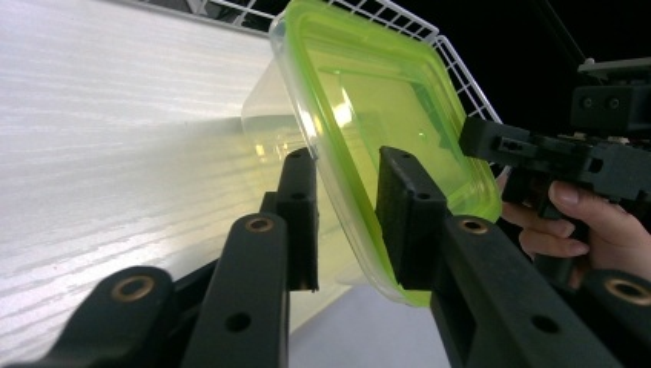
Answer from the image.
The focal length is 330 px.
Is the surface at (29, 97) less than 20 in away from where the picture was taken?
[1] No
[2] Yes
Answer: [2]
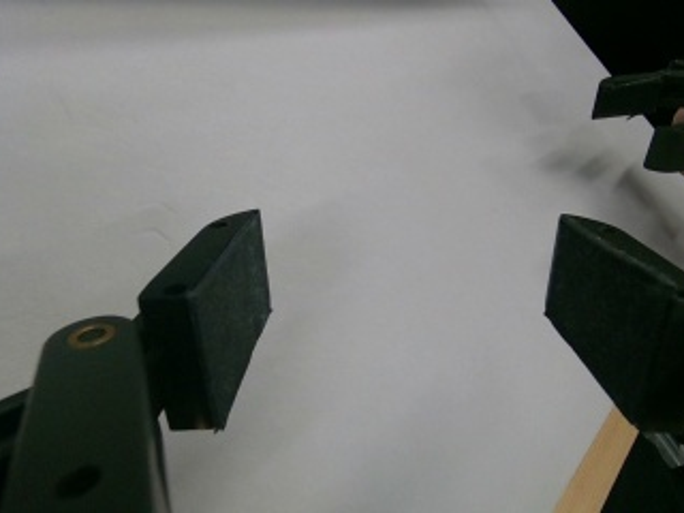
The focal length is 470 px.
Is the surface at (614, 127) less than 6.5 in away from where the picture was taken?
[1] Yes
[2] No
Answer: [2]
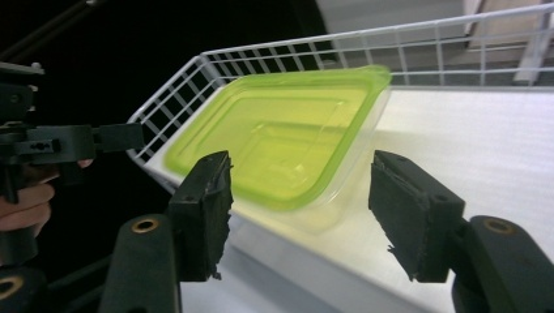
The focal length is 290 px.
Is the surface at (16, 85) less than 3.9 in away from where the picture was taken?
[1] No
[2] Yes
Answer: [1]
